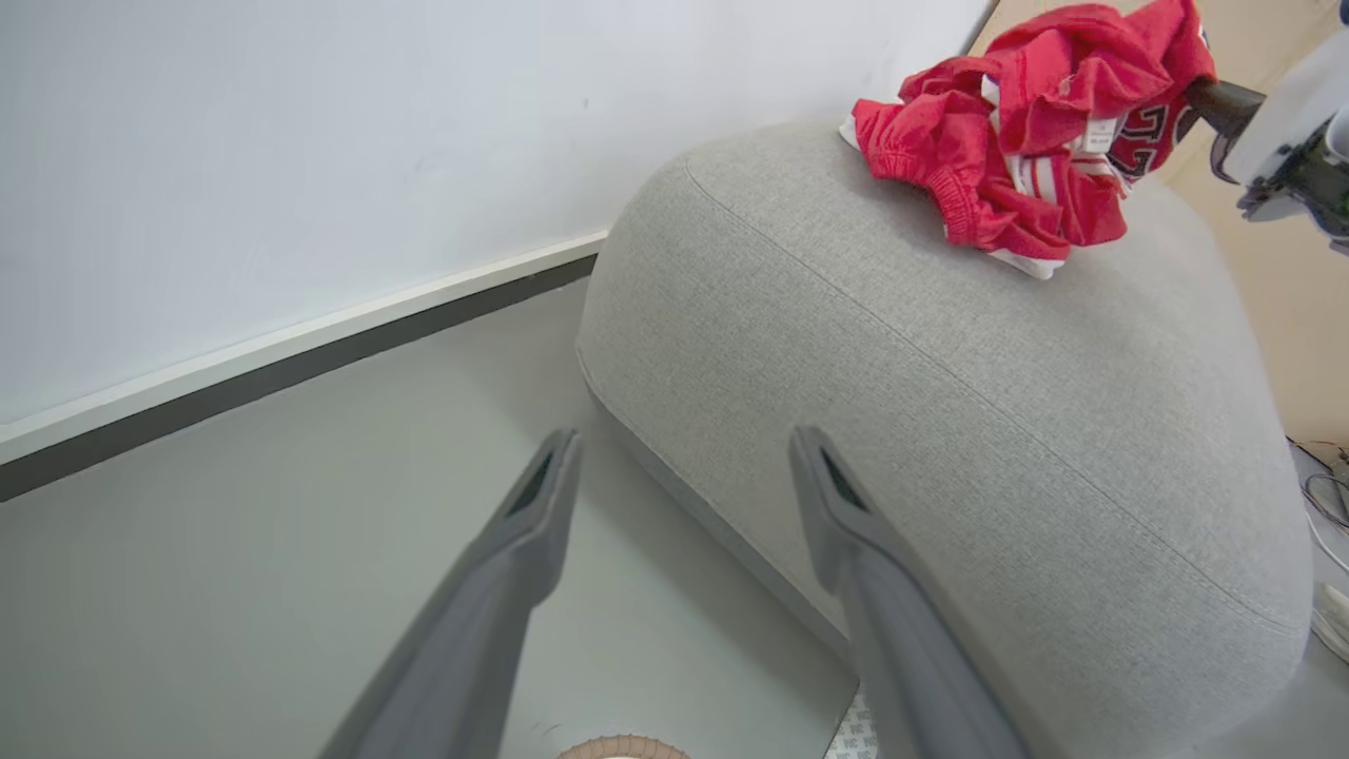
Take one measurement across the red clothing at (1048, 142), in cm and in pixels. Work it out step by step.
Physical size ≈ 17.8 cm
Edges: (932, 198), (1213, 64)
Apparent size = √((1213 - 932)² + (198 - 64)²) = 311 px
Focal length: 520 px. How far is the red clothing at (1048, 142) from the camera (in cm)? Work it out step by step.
Distance from the camera = focal length · physical size / apparent size = 520 · 17.8 / 311 = 29.8 cm
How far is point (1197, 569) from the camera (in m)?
0.278
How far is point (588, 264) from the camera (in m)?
0.761
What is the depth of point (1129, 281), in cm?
40.1
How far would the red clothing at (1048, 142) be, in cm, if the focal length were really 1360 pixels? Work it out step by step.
Distance from the camera = focal length · physical size / apparent size = 1360 · 17.8 / 311 = 77.8 cm
